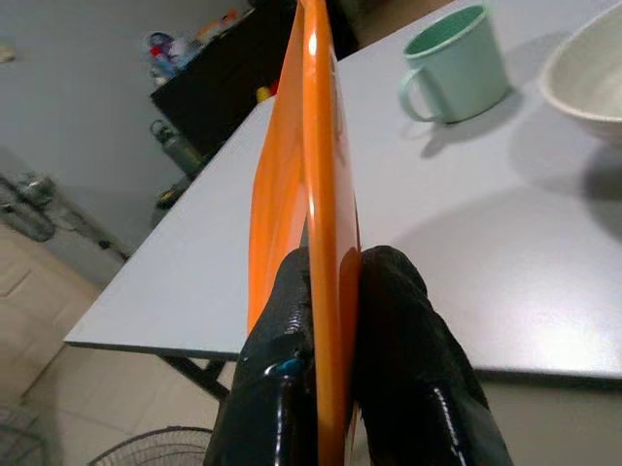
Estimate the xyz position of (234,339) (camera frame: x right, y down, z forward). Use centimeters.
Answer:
(-6.7, 9.6, 35.1)

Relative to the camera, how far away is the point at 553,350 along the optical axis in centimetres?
19.8

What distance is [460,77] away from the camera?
341mm

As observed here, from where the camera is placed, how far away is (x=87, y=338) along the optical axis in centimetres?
56.3

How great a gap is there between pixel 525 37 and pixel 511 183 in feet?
0.784

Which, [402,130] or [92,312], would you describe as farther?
[92,312]

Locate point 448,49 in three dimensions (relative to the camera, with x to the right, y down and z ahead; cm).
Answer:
(11.4, -15.0, 32.9)

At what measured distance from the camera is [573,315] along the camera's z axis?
20.6 cm

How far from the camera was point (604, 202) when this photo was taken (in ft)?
0.797

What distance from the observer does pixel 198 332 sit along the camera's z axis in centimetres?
39.3

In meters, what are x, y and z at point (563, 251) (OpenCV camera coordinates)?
(0.150, 0.013, 0.235)

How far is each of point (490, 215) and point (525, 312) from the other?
8.6 cm

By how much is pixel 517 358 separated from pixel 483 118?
9.68 inches

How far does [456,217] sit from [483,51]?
0.149 meters

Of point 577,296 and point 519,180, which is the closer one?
point 577,296

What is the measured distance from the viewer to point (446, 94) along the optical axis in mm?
357

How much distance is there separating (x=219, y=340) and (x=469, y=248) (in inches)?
9.08

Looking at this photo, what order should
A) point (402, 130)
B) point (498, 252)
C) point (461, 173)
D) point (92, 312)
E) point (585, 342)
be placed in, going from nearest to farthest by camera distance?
point (585, 342)
point (498, 252)
point (461, 173)
point (402, 130)
point (92, 312)

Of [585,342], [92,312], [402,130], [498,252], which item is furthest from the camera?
[92,312]

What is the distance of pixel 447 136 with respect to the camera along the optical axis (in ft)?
1.267

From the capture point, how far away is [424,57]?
341mm

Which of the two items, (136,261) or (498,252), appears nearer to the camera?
(498,252)
